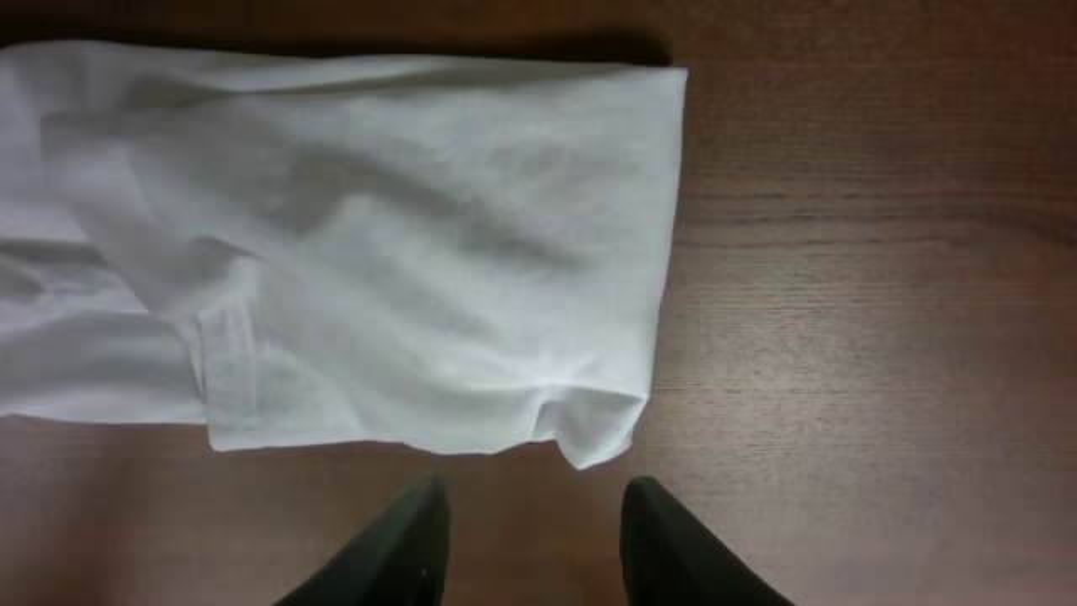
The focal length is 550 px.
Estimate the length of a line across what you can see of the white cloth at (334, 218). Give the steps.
Actual size ≈ 15.7 cm
Edge pixels: (324, 441), (342, 59)
Apparent size = sqrt((342 - 324)^2 + (441 - 59)^2) = 382 px
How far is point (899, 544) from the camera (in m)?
0.300
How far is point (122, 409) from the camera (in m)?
0.245
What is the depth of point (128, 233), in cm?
20.3
